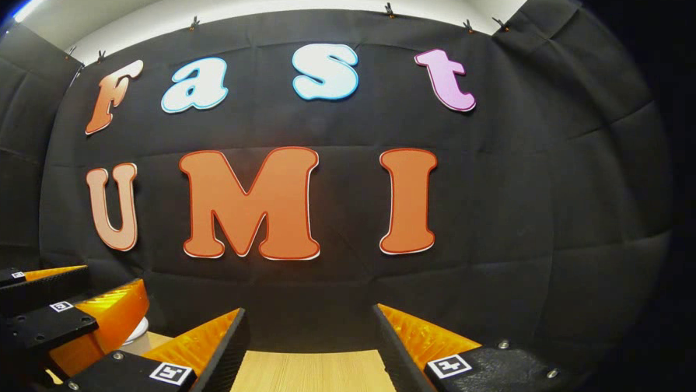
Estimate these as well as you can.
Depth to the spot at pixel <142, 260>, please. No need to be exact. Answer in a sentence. It's roughly 523 millimeters from the lens.
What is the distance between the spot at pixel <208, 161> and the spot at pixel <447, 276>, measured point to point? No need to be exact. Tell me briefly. Estimated: 771 millimeters.
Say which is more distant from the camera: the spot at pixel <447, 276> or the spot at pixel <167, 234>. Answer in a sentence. The farther one is the spot at pixel <447, 276>.
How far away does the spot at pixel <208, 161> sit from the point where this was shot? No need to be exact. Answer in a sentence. The camera is 579 millimeters from the spot at pixel <208, 161>.
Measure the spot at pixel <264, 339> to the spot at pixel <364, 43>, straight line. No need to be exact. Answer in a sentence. It comes to 1087 millimeters.
